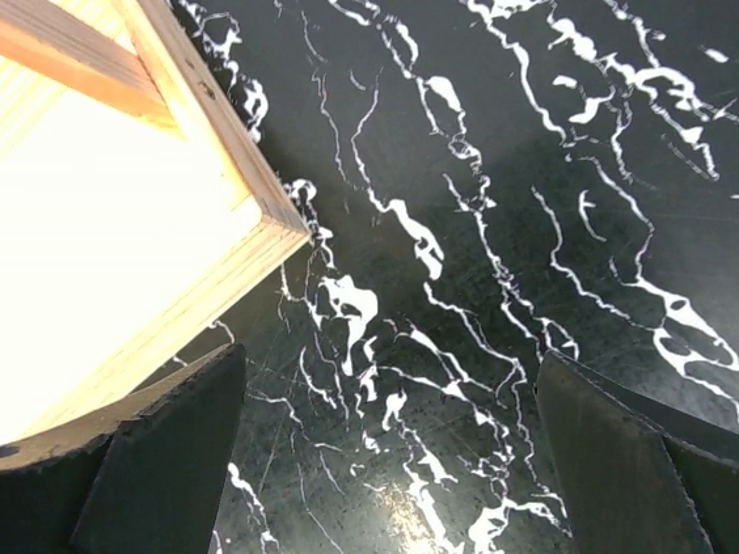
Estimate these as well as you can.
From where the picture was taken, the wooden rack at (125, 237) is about 0.362 m away.
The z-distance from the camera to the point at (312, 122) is 0.321 m.
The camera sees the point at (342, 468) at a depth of 0.288 m.
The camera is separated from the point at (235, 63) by 0.348 m.
